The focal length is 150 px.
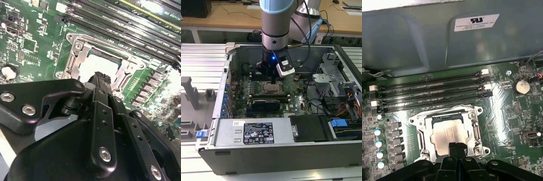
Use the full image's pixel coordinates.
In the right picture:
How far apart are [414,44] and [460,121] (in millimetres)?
116

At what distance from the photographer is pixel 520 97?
21.8 cm

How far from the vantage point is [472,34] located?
0.12 m

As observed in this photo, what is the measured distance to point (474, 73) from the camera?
21.4 cm

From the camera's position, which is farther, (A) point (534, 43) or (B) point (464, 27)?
(A) point (534, 43)

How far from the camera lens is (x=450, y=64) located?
0.20m

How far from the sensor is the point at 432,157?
0.19 metres

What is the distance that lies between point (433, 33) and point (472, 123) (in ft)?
0.43

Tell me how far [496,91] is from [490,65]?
0.127 feet

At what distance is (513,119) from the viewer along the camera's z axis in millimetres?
213

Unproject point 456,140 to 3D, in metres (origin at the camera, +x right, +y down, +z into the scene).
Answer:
(0.006, 0.065, 0.195)

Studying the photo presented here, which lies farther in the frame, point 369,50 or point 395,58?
point 395,58

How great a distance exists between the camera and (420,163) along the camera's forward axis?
0.10 metres

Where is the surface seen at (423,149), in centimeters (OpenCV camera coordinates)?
(-3.8, 7.8, 19.4)

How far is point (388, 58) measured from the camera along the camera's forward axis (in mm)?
148

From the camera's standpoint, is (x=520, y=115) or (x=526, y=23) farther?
(x=520, y=115)

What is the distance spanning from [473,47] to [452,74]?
0.223ft
